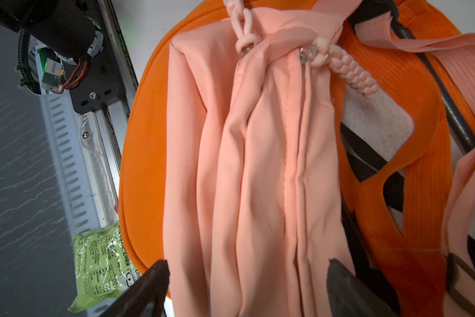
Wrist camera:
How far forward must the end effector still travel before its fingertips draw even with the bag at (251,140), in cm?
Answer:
4.0 cm.
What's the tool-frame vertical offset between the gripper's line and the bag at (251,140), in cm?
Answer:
Up 5.0 cm.
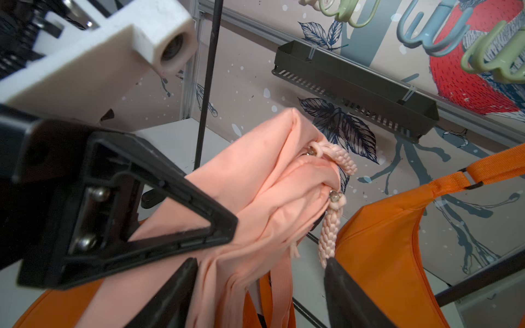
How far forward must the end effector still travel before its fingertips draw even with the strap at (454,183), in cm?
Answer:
15.6 cm.
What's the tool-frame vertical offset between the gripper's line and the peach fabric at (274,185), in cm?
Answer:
Up 2.0 cm.
